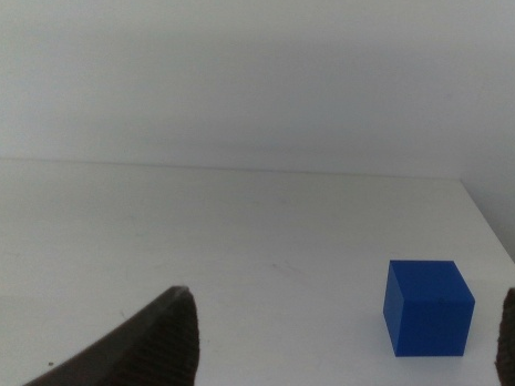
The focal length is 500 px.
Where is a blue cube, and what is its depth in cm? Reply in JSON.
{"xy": [425, 308], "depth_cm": 33.4}
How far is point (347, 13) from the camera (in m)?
0.578
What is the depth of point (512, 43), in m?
0.593
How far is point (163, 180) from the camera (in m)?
0.613
